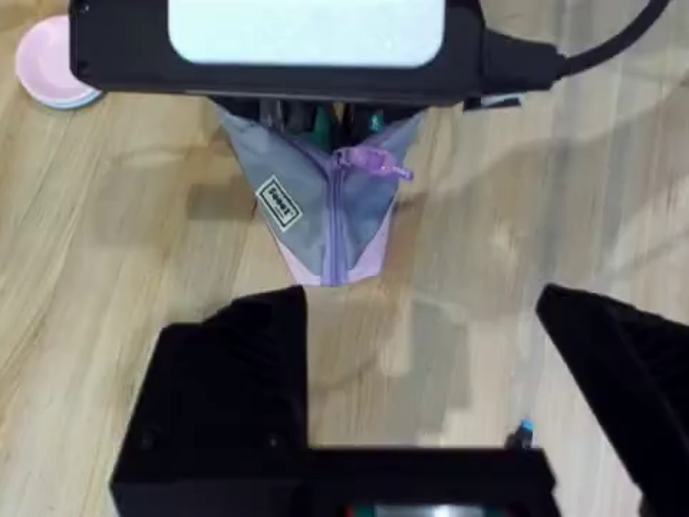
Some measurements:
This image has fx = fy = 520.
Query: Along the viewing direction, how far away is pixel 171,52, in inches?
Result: 6.4 inches
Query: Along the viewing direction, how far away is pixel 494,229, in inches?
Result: 17.4 inches
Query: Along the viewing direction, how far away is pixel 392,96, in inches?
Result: 6.8 inches
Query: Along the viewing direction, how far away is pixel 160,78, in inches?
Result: 6.5 inches
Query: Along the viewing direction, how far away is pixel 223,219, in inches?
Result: 16.7 inches
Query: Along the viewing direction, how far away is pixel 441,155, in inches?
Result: 17.8 inches
